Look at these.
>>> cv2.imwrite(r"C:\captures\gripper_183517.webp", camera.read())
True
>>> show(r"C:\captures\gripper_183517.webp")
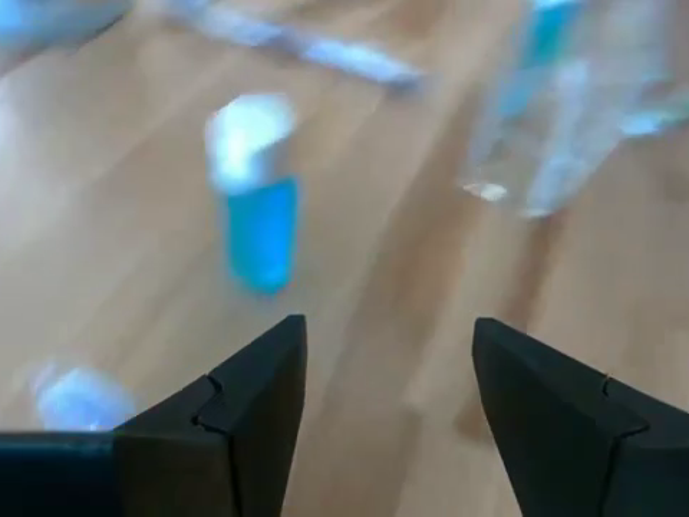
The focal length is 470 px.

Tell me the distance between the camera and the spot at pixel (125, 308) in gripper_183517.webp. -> ~196 millimeters
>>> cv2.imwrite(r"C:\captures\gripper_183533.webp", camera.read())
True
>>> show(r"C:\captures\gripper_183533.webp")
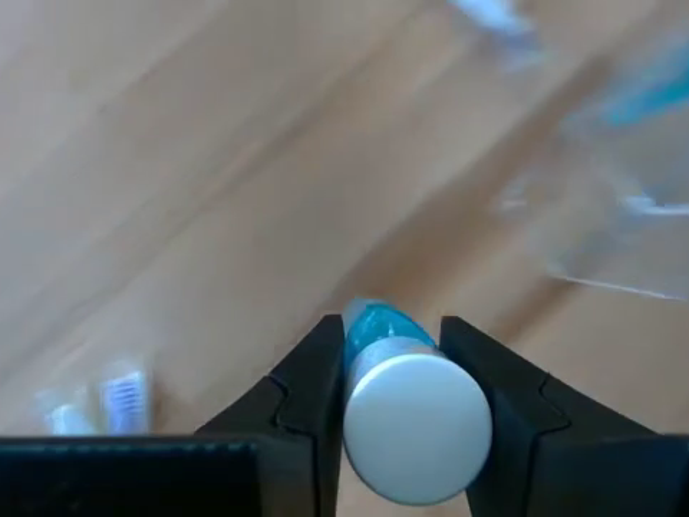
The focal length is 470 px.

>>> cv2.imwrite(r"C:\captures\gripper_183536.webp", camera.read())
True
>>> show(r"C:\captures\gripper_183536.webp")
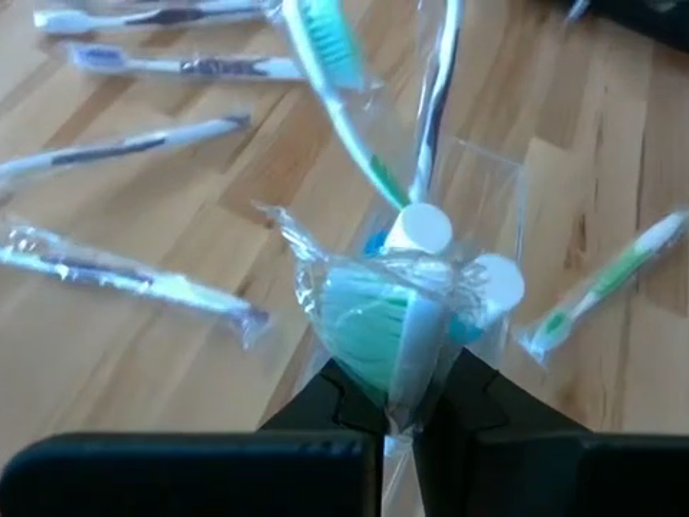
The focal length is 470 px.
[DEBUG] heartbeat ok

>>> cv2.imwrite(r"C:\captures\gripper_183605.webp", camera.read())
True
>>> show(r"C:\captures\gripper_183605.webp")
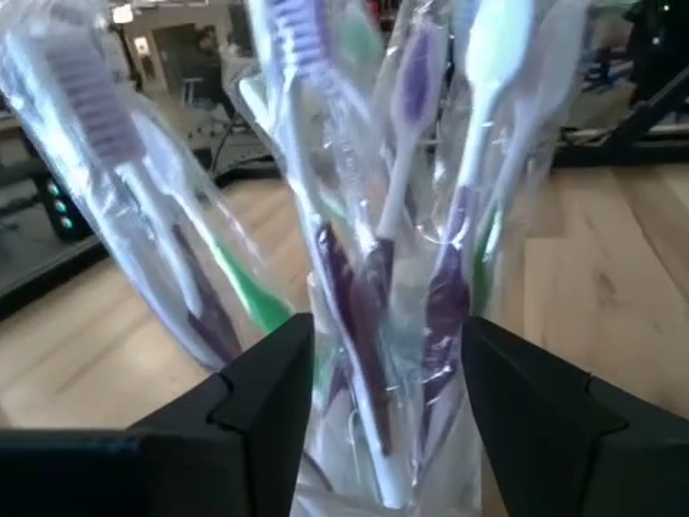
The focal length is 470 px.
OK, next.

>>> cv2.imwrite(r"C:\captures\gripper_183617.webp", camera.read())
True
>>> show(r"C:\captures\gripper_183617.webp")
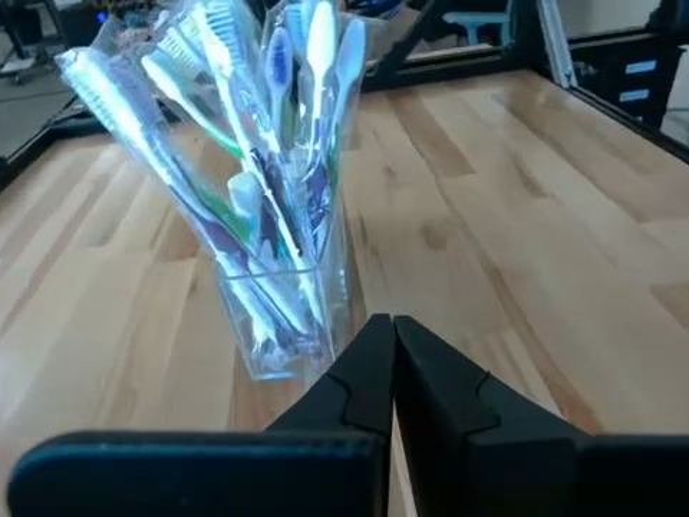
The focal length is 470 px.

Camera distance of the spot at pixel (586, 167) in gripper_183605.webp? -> ~539 millimeters
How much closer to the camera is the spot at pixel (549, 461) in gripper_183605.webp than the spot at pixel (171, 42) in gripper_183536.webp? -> 262 millimeters
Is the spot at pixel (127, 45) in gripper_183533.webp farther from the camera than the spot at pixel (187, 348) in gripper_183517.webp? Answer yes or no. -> yes
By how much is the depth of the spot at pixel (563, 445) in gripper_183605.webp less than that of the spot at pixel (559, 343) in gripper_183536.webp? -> 207 millimeters
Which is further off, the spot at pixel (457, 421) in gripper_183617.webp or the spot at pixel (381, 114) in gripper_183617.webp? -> the spot at pixel (381, 114) in gripper_183617.webp
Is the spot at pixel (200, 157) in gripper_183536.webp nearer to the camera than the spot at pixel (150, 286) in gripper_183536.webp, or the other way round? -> the spot at pixel (150, 286) in gripper_183536.webp
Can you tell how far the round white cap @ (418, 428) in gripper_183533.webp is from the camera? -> ~68 millimeters
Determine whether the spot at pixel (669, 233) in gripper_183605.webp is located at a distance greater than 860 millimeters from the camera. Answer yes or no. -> no
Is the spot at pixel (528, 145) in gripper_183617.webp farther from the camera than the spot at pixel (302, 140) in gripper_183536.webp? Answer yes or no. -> yes
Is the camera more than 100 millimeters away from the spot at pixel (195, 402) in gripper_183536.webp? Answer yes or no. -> yes
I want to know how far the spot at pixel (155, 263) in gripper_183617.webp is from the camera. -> ~362 millimeters
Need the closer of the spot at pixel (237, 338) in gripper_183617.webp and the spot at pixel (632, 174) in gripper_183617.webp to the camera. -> the spot at pixel (237, 338) in gripper_183617.webp
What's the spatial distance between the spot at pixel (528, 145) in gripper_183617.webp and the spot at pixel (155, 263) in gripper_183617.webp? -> ~347 millimeters
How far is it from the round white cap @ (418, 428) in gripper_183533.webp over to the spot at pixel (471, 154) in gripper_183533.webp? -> ~195 millimeters
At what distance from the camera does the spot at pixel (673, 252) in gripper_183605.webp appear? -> ~338 millimeters
